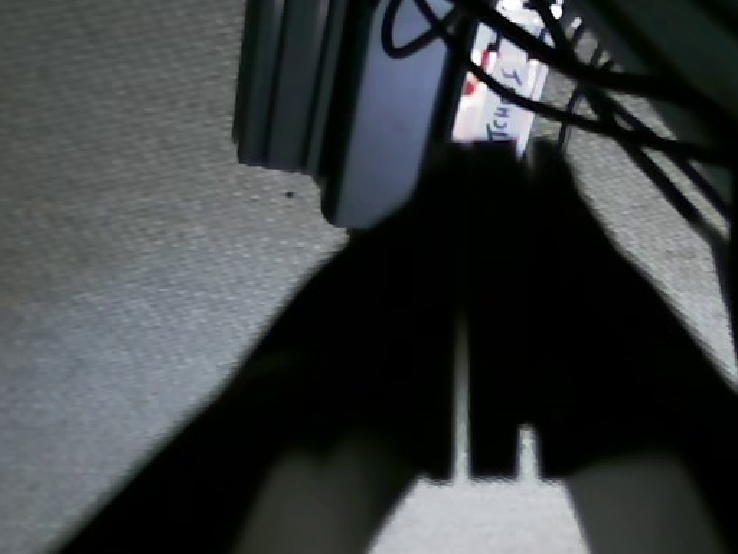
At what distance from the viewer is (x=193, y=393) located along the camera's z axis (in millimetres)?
795

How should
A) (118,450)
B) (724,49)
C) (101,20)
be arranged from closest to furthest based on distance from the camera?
(724,49) < (101,20) < (118,450)

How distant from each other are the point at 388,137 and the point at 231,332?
0.894ft

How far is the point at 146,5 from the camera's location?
57.2 centimetres

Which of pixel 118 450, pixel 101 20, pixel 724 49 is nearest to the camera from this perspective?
pixel 724 49

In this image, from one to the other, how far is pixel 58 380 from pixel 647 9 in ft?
2.17

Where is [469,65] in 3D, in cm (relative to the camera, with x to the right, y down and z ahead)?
(6.9, -14.4, 52.9)

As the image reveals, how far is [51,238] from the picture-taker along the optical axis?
68.4 centimetres

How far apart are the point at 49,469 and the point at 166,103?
0.43 metres

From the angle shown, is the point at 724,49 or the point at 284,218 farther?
the point at 284,218

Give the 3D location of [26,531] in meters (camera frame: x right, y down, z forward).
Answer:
(-0.353, 0.268, 0.896)

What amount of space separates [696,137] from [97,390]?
677 mm

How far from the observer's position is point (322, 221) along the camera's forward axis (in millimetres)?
684

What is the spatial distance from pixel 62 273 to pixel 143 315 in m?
0.07

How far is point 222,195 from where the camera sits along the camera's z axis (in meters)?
0.67

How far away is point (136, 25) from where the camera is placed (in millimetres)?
581

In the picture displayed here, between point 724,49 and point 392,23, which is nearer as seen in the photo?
point 724,49

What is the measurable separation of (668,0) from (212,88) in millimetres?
417

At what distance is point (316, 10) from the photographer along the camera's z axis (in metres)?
0.54

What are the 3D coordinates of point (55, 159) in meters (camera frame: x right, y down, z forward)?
(-0.234, -0.090, 0.642)

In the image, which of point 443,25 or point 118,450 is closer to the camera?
point 443,25

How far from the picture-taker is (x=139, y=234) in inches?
26.98

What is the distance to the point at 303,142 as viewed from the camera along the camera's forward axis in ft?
1.96
